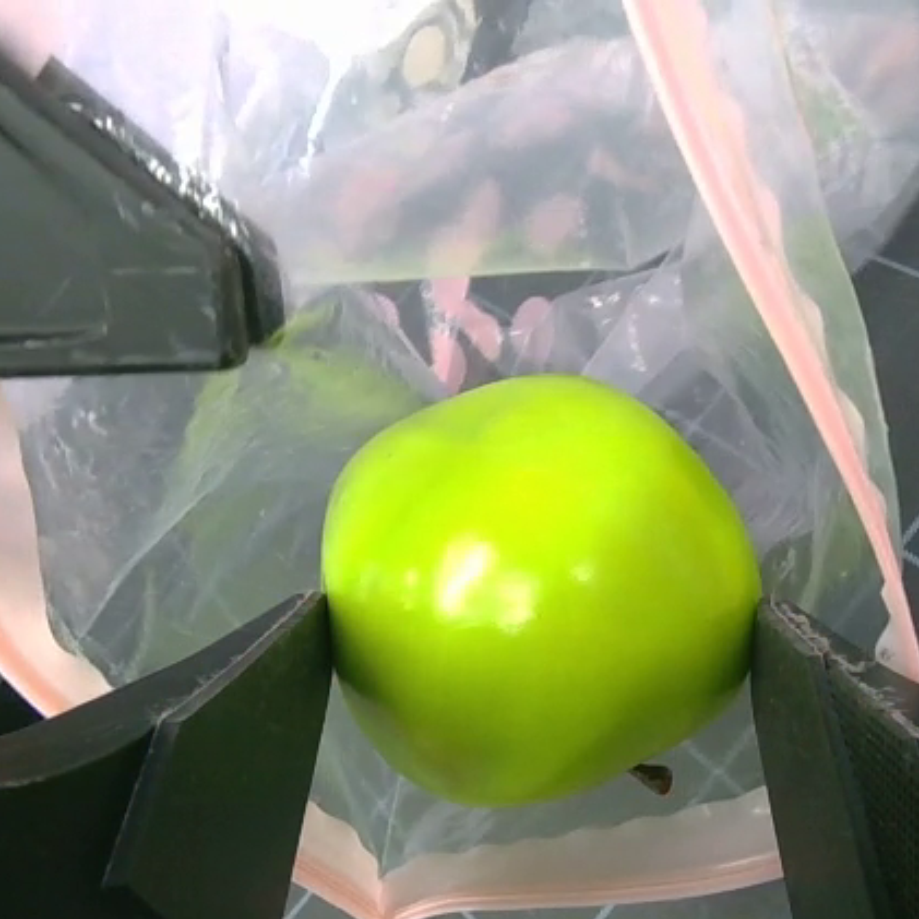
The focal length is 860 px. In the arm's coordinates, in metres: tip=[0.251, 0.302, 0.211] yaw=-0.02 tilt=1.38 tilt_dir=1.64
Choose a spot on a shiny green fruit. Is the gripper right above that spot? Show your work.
Shiny green fruit: at (540, 573)
Going straight down, the gripper lands at: (539, 625)
Error right in the picture ≈ 0.012 m
Error up in the picture ≈ -0.003 m
Picture right, in the arm's axes = (cos(yaw), sin(yaw)) = (cos(-0.02), sin(-0.02)) = (1.000, -0.020)
Picture up, in the arm's axes = (-sin(yaw), cos(yaw)) = (0.020, 1.000)
Move = error right * picture right + error up * picture up = 0.012 * (1.000, -0.020) + (-0.003) * (0.020, 1.000) = (0.012, -0.003) m
Target = tip + move = (0.251, 0.302) + (0.012, -0.003) = (0.263, 0.299) m
Length of the move = sqrt(0.012^2 + (-0.003)^2) = 0.012 m
Lined up (within 0.02 m)? 0.012 < 0.02, so yes
